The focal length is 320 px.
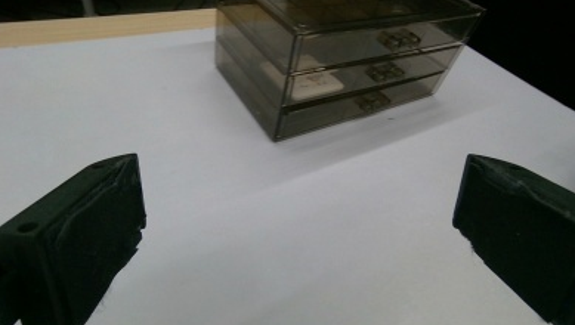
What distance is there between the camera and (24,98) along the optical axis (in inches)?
10.65

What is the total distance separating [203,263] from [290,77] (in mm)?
148

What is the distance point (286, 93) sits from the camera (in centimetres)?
25.6

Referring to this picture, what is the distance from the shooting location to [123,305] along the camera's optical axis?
180mm

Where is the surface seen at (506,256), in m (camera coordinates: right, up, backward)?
(0.052, -0.022, -0.077)

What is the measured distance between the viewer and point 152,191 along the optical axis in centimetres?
23.4

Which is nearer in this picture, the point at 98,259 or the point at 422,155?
the point at 98,259

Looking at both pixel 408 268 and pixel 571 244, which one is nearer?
pixel 571 244

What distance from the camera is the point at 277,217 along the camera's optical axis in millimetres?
240

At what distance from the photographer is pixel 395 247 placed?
242mm

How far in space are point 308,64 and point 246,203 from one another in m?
0.116

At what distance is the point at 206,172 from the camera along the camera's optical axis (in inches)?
10.05

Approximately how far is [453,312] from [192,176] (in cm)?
20.8

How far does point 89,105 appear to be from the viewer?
28.0cm

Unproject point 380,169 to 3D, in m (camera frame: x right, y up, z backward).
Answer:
(0.085, -0.006, -0.296)

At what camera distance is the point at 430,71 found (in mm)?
356

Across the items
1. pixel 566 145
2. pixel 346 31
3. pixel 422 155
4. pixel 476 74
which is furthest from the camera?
pixel 476 74

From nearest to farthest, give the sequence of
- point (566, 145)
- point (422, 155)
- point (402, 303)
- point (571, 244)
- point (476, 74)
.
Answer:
1. point (571, 244)
2. point (402, 303)
3. point (422, 155)
4. point (566, 145)
5. point (476, 74)

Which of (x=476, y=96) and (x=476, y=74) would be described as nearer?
(x=476, y=96)

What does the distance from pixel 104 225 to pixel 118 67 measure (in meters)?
0.306

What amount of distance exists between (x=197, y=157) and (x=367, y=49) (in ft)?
0.554

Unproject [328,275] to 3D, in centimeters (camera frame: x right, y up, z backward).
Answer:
(2.8, -7.6, -21.7)

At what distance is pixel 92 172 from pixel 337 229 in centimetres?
19.4
